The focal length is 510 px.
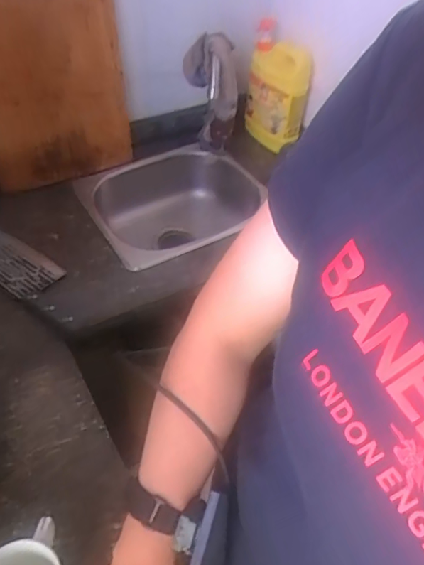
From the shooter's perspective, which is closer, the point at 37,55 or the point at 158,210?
the point at 37,55

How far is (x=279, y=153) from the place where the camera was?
108.5 centimetres

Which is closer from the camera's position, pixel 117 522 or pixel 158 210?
pixel 117 522

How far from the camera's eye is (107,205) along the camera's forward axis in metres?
1.047

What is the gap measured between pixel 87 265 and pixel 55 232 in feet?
0.321

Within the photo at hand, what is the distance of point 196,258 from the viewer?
0.894m

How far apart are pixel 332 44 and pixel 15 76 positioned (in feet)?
1.995

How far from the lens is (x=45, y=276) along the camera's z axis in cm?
84.5

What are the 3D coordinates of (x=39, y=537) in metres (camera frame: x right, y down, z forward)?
(-0.178, 0.262, 0.522)

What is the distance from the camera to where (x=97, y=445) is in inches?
26.37

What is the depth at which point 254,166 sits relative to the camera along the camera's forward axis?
110.6 centimetres

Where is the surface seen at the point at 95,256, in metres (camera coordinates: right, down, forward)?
(-0.205, -0.045, 0.885)

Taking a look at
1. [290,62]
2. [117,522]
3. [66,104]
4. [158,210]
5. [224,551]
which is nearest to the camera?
[224,551]

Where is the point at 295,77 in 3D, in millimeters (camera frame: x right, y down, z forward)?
(167, -412, 1007)

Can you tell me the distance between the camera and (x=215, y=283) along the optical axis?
0.435 m

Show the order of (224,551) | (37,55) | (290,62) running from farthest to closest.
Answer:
(290,62) > (37,55) > (224,551)

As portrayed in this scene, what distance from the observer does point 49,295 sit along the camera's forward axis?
0.802m

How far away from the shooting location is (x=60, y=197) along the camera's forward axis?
0.984 metres

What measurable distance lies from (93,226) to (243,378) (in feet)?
1.983

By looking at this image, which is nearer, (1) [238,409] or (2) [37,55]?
(1) [238,409]

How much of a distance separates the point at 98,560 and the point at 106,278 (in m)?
0.435

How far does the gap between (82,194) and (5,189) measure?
145 millimetres

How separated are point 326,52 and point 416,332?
911 millimetres
